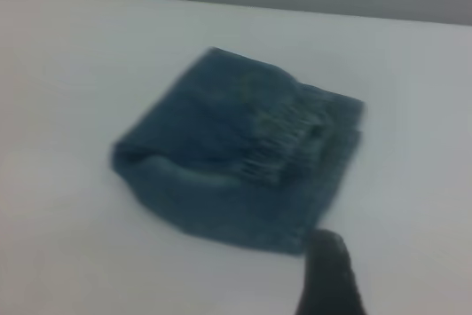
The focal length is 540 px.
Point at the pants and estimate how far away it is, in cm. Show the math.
Position in the image: (232, 153)
Endpoints: (146, 114), (335, 192)
Size in pixels = √((335 − 146)² + (192 − 114)²) = 204 px
True size ≈ 24.9 cm
Distance from the camera = focal length × true size ÷ size in pixels = 540 × 24.9 ÷ 204 = 65.9 cm
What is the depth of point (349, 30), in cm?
81.3
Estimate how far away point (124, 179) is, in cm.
62.9
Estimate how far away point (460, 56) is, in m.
0.748
